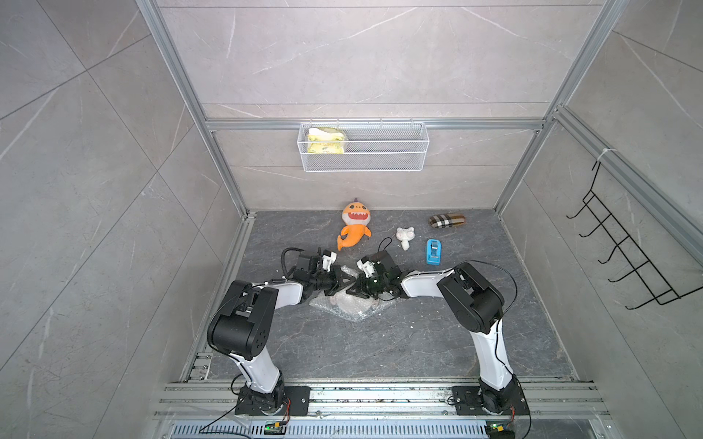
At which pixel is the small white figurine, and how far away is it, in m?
(405, 235), 1.093 m
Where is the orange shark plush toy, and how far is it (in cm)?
(356, 214), 110.0 cm
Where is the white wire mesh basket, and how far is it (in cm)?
(323, 147), 88.2 cm
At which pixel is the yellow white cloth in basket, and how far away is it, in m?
(322, 140), 0.888 m
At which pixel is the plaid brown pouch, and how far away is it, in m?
(446, 220), 1.144 m
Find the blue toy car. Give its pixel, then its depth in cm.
(434, 250), 104.5 cm
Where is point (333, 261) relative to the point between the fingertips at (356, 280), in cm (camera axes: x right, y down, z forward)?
-7.9, -6.4, -0.3
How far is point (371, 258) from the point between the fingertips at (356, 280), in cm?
11.7
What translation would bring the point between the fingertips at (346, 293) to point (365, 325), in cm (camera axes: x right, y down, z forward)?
6.6, 9.3, -5.6
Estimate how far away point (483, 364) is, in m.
0.64
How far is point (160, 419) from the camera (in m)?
0.73
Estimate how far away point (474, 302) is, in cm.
55.9
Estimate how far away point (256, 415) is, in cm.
72.9
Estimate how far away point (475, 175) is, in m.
1.12
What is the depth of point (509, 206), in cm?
121.5
